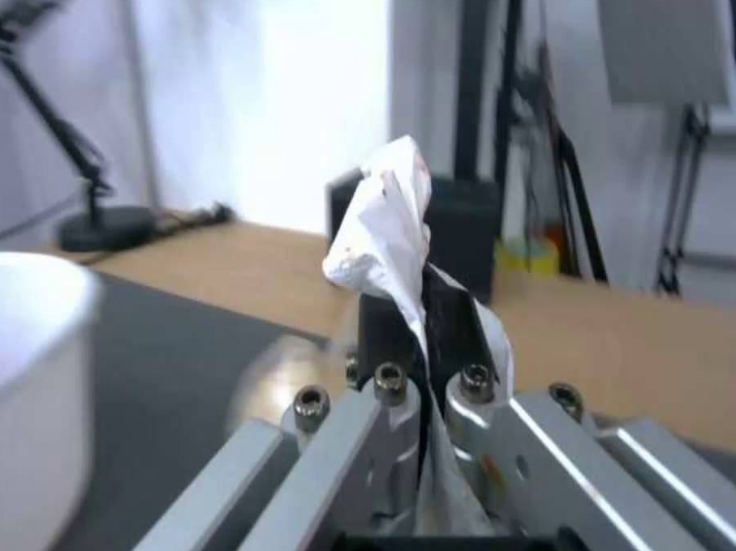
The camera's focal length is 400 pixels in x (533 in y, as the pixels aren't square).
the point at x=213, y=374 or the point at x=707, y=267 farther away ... point at x=707, y=267
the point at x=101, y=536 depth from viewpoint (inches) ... 9.0
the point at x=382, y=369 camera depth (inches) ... 3.8
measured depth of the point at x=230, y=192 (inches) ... 29.9
